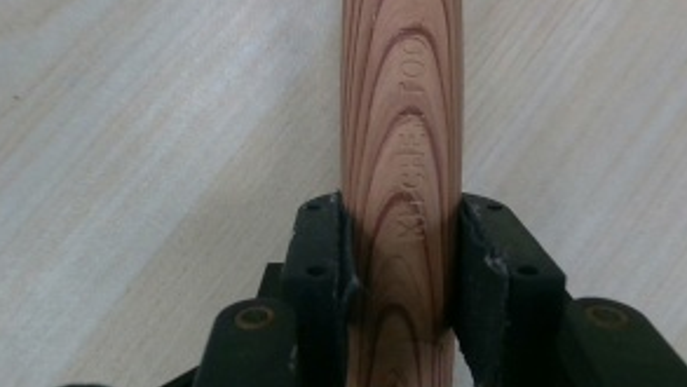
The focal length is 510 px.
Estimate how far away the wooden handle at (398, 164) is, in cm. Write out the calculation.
Real size ≈ 1.9 cm
Edges: (343, 164), (460, 164)
Size in the image = 460 - 343 = 117 px
Distance from the camera = focal length · real size / size in the image = 510 · 1.9 / 117 = 8.3 cm
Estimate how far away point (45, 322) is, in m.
0.12
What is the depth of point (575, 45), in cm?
13.1
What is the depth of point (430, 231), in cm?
8.0
